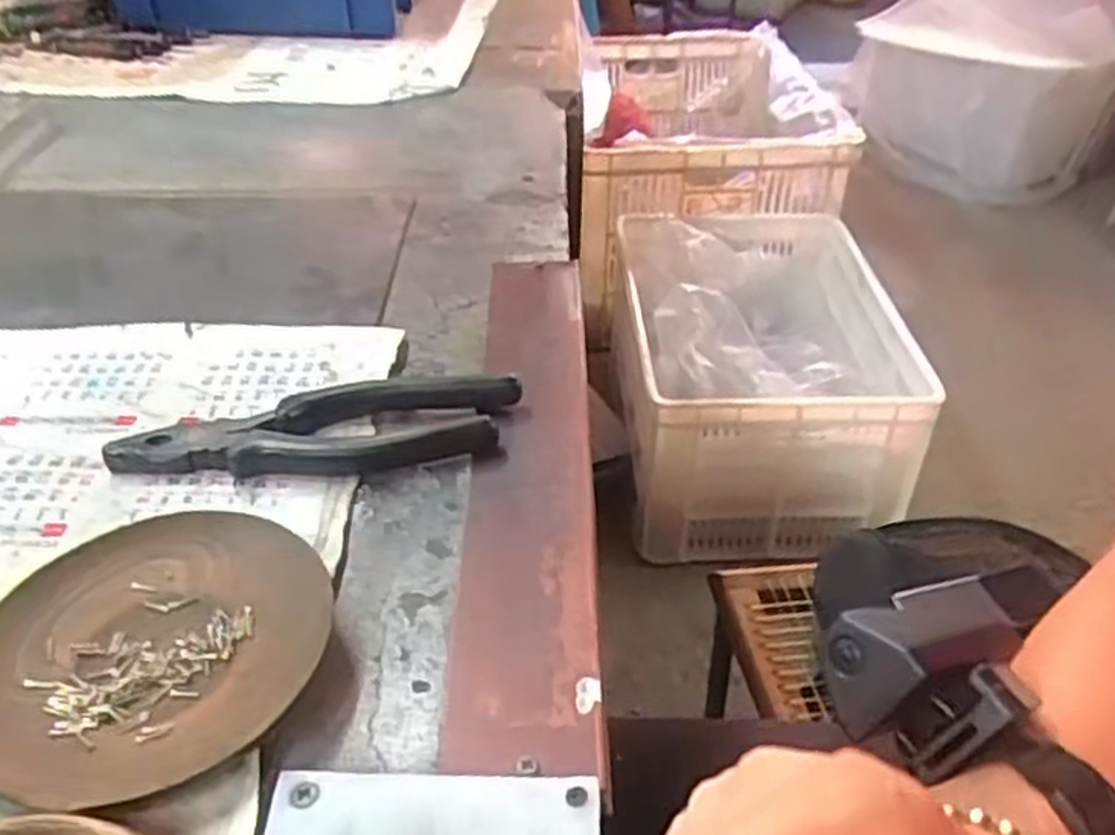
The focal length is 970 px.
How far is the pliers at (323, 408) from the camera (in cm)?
41.1
